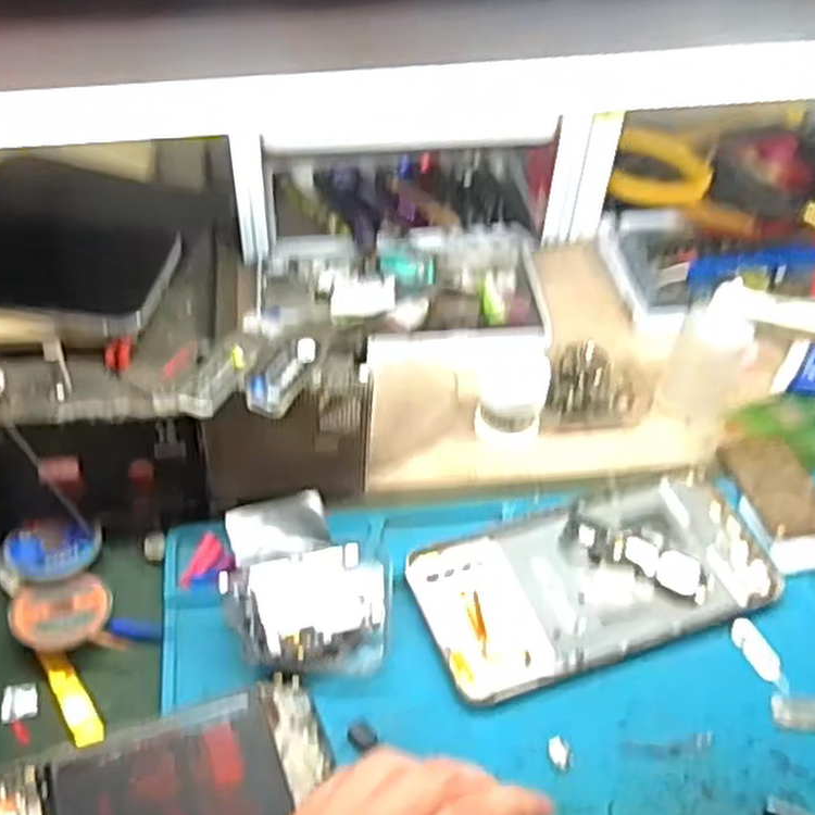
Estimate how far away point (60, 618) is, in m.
0.396
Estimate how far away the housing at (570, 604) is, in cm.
40.7
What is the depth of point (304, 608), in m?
0.383
